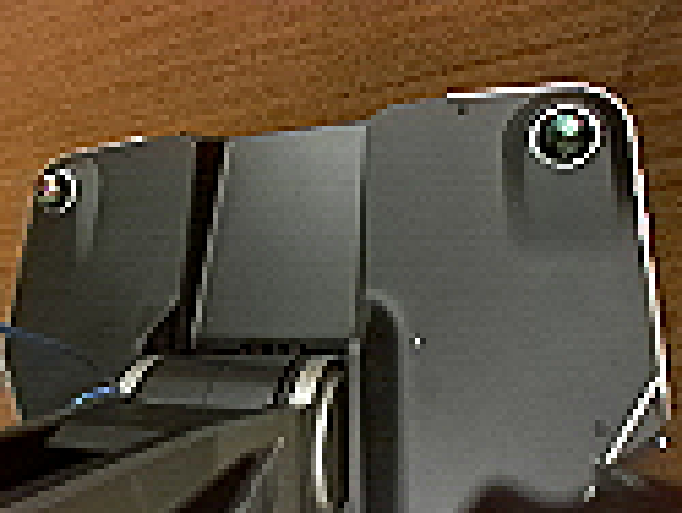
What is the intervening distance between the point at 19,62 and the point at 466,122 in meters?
0.939

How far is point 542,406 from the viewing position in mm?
385

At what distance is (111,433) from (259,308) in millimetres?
236

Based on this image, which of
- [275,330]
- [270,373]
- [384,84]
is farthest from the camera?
[384,84]

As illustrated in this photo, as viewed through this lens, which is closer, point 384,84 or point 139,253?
point 139,253

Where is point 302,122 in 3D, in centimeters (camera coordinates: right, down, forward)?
(-5.9, -21.0, 77.6)

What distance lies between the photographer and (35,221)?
23.23 inches

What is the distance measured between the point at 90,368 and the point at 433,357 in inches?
14.20

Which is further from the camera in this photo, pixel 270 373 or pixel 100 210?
pixel 100 210

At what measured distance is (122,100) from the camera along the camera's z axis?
91.0cm

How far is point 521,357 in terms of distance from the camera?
0.395 m

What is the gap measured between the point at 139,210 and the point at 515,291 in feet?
1.309

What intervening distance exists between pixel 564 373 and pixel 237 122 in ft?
2.093

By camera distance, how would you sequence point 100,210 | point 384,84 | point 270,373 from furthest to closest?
point 384,84, point 100,210, point 270,373

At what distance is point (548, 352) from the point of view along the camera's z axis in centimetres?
39.0

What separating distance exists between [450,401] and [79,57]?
2.879 feet

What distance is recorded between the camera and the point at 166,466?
0.226 m

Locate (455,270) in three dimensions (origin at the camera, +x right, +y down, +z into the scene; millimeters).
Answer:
(99, 12, 421)

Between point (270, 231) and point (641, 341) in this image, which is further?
point (270, 231)

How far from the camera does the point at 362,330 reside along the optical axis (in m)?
0.419

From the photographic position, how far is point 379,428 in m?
0.409

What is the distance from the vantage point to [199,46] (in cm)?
85.2

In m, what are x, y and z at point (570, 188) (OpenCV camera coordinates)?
(0.191, -0.057, 0.403)
